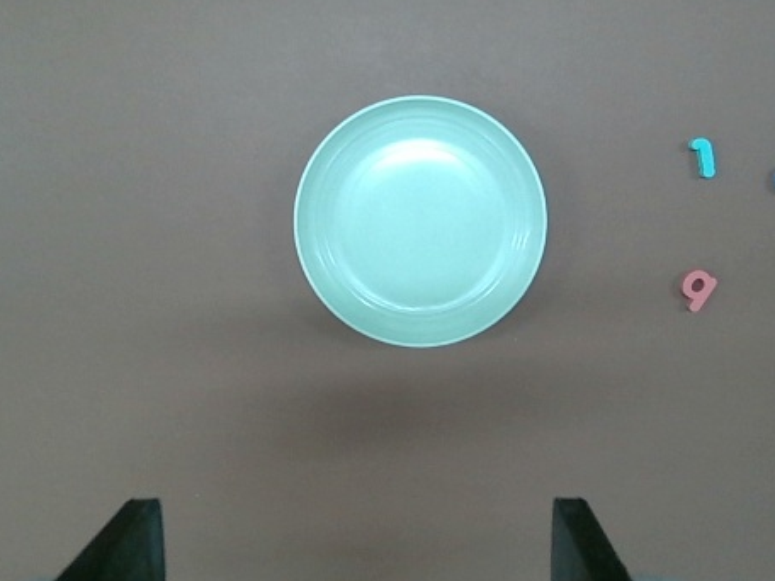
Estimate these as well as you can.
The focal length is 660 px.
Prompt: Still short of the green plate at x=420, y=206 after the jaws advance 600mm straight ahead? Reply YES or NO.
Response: NO.

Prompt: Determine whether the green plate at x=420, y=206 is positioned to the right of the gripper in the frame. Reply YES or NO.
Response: YES.

